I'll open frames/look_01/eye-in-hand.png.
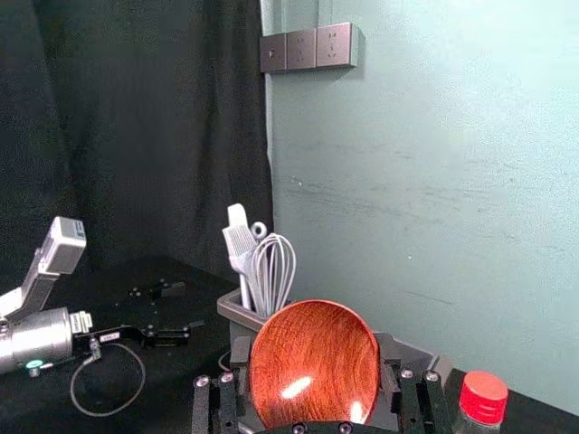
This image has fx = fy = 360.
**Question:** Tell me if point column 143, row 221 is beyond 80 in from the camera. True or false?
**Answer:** False

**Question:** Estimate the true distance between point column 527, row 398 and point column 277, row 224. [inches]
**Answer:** Measured point to point, point column 527, row 398 and point column 277, row 224 are 29 in apart.

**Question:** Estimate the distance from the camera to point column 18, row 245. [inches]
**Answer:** The range from the camera to point column 18, row 245 is 28 in.

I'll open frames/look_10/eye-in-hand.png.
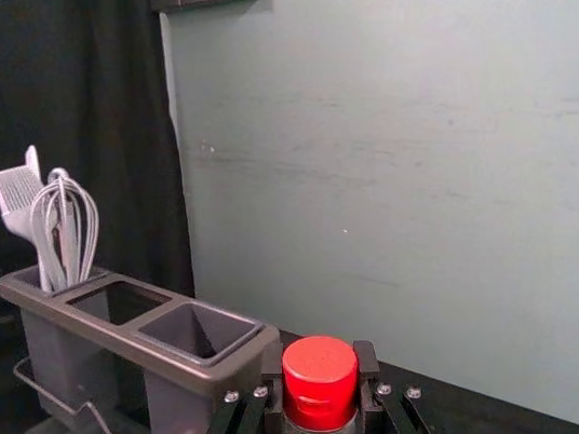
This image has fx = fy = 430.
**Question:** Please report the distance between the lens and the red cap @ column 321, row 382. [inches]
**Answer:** In this image, the depth of the red cap @ column 321, row 382 is roughly 5 in.

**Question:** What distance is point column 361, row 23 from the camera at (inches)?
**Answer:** The camera depth at point column 361, row 23 is 27 in.

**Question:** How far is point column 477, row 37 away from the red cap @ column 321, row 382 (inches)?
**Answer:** The distance of point column 477, row 37 from the red cap @ column 321, row 382 is about 25 in.

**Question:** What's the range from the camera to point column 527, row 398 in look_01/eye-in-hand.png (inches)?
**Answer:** The distance from the camera to point column 527, row 398 in look_01/eye-in-hand.png is 19 in.

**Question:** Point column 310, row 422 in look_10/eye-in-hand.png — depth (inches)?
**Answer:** From where the picture was taken, point column 310, row 422 in look_10/eye-in-hand.png is about 6 in away.

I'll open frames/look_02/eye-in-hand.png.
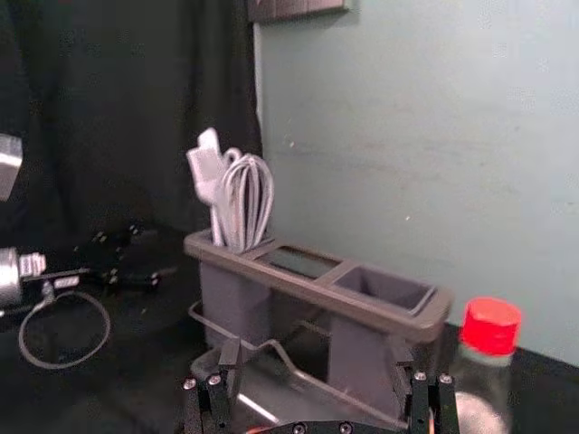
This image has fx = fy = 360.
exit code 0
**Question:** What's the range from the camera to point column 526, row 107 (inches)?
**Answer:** Seen from the camera, point column 526, row 107 lies at a depth of 24 in.

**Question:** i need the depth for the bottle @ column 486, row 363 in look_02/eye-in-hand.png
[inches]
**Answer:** The bottle @ column 486, row 363 in look_02/eye-in-hand.png has a depth from the camera of 8 in.

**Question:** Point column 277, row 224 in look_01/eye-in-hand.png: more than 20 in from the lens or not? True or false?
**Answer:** True

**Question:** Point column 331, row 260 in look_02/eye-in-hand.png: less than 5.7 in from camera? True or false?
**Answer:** False

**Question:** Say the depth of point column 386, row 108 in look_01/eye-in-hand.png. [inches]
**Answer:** The camera sees point column 386, row 108 in look_01/eye-in-hand.png at a depth of 32 in.

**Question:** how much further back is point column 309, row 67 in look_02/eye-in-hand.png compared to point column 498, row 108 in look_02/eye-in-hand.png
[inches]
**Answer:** Point column 309, row 67 in look_02/eye-in-hand.png is more remote from the camera than point column 498, row 108 in look_02/eye-in-hand.png by 8 in.

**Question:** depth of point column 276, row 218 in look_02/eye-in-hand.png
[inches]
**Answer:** The camera depth at point column 276, row 218 in look_02/eye-in-hand.png is 41 in.

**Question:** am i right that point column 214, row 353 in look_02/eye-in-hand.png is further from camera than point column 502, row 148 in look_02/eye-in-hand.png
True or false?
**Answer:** False

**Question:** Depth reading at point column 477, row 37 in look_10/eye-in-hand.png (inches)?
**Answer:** The distance between the lens and point column 477, row 37 in look_10/eye-in-hand.png is 24 in.

